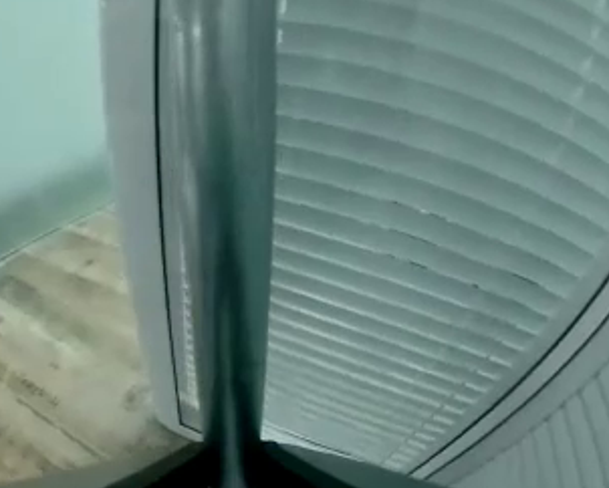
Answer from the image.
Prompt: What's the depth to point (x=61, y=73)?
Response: That's 0.824m.

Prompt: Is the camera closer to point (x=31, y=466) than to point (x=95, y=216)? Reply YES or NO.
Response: YES

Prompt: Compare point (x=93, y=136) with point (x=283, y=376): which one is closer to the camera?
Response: Point (x=283, y=376) is in front.

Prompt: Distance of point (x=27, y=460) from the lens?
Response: Close to 0.319m.

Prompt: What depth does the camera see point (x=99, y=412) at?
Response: About 0.461m from the camera.

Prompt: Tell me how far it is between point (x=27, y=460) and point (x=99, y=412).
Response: They're about 0.176m apart.

